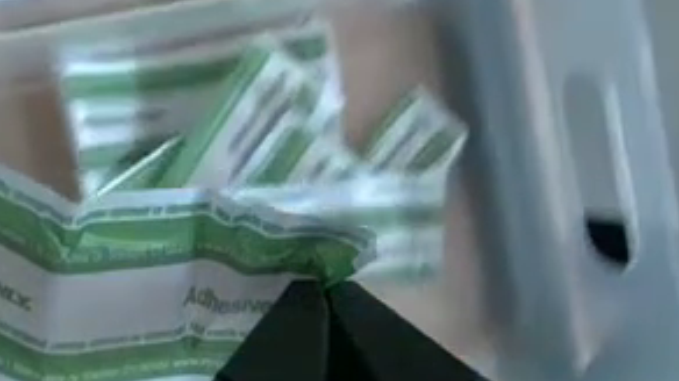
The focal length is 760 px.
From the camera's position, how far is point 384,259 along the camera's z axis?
0.785 feet

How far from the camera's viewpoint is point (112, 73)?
0.676ft

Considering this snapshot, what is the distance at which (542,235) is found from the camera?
237mm

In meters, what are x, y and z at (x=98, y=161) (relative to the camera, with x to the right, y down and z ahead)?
(-0.066, -0.008, 0.201)

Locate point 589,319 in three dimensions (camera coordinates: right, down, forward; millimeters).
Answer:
(74, 38, 233)

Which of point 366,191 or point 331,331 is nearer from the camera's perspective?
point 331,331

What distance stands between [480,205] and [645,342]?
6.5 cm

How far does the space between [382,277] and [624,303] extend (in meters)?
0.070

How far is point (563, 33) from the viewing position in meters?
0.208

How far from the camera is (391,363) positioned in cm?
7.8

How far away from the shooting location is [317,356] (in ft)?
0.260

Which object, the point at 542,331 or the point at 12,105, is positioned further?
the point at 542,331

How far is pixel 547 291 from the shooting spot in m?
0.242

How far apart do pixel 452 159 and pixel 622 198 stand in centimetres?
5.8

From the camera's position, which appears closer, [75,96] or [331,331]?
[331,331]

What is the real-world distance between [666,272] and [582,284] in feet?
0.083

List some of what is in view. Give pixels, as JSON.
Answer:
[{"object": "green-and-white strip", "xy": [61, 266]}]

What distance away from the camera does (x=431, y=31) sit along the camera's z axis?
0.250m
